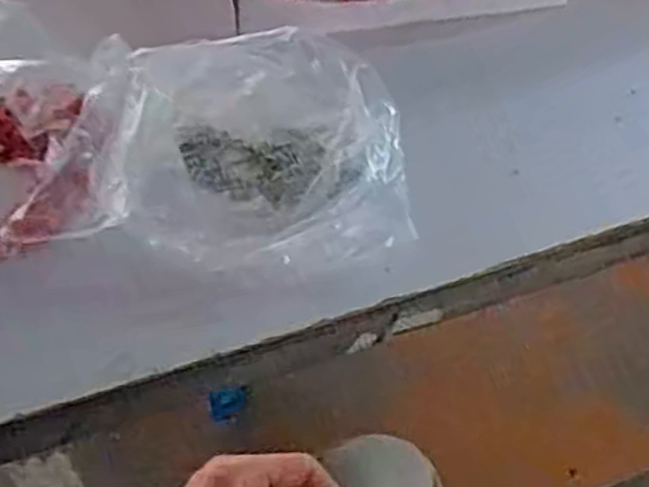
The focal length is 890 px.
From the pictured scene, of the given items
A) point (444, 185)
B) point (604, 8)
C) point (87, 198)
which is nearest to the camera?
point (87, 198)

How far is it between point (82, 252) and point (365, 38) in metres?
0.40

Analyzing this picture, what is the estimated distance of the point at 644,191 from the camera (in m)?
1.08

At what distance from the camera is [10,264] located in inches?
27.95

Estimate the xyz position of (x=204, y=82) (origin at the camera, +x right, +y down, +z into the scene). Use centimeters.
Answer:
(-10.9, -14.6, 81.4)

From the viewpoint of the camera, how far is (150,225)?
0.70 meters

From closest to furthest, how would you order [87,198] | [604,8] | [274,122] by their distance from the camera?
[87,198] → [274,122] → [604,8]

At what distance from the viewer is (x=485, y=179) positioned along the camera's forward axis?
3.466 feet

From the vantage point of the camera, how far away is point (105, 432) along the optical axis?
65.4 cm

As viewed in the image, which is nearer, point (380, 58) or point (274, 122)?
point (274, 122)

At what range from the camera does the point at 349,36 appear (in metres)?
0.93

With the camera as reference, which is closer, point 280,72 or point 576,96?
point 280,72

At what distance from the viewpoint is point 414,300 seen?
670mm

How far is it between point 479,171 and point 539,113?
9.9cm

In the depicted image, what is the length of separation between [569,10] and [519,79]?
9.1 centimetres

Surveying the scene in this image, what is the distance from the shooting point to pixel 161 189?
2.514 feet

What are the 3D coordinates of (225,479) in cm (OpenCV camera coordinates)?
(-5.1, 12.3, 46.7)

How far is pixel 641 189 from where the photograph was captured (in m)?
1.08

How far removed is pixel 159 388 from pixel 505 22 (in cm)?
53.3

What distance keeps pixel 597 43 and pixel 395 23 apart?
0.748 feet

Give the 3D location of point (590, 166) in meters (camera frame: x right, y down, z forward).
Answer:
(0.316, -0.091, 1.052)

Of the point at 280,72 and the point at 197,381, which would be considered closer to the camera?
the point at 197,381

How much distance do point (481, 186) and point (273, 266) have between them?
0.46m
